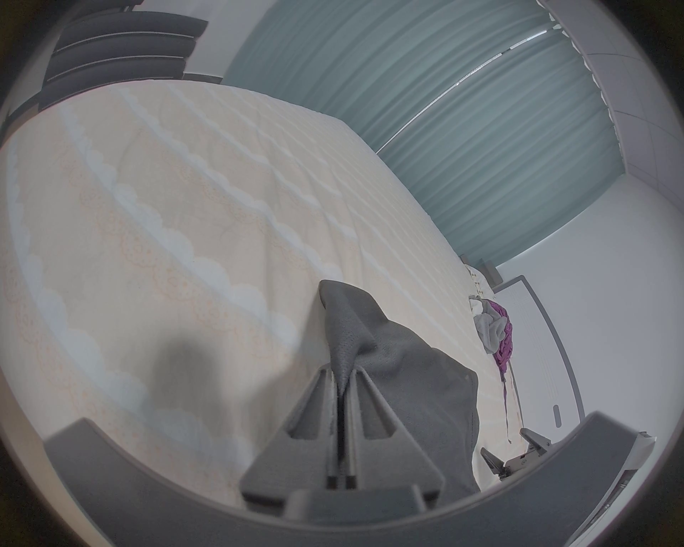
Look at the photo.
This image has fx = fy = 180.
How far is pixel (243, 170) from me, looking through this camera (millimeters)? 159 millimeters
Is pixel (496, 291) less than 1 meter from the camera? no
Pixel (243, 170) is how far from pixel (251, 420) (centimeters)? 20.7 centimeters
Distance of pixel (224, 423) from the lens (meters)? 0.064 meters
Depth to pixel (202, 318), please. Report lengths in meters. 0.083 meters
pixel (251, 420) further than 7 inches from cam no
